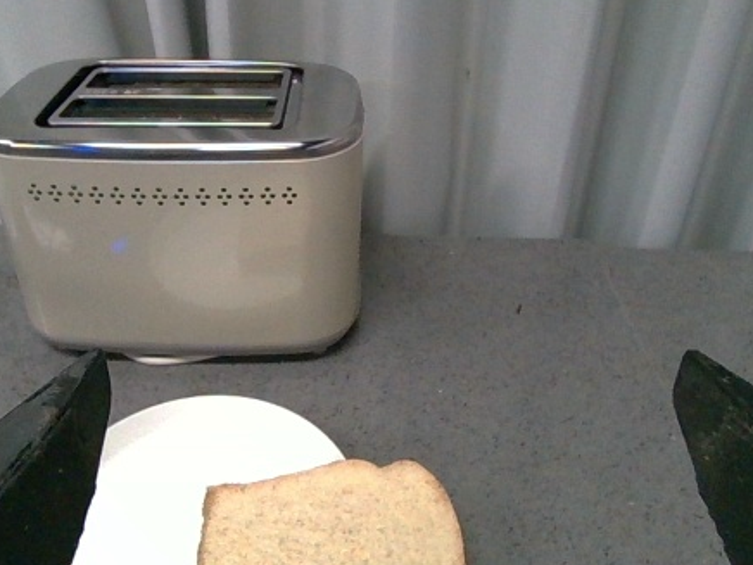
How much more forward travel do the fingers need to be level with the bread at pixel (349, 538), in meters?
It's 0.148 m.
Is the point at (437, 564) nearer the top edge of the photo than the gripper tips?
No.
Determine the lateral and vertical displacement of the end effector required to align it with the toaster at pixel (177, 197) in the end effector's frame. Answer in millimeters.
The in-plane displacement from the gripper axis to the toaster at pixel (177, 197) amounts to 101 mm to the left and 139 mm down.
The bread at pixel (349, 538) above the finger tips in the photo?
No.
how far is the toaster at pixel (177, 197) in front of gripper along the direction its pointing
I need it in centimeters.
It's 30.6 cm.
